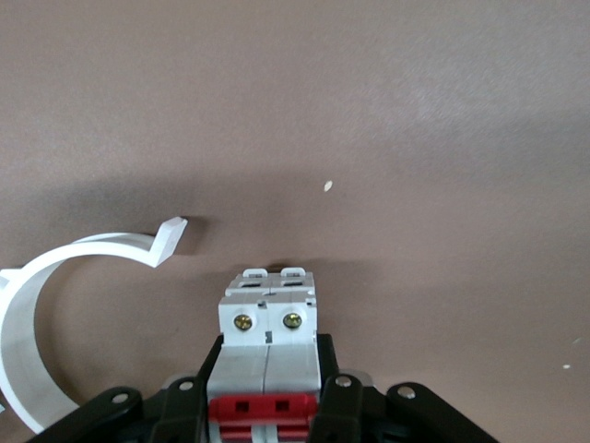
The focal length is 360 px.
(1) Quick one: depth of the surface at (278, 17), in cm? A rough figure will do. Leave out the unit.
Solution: 16
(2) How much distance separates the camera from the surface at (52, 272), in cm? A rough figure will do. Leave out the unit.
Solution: 18
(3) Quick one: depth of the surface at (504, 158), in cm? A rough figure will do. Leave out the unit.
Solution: 17
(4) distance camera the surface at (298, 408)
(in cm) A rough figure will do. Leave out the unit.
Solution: 11
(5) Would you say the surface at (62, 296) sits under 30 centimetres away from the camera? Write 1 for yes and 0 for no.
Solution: 1
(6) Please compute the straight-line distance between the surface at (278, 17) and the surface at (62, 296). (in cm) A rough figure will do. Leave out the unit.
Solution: 18
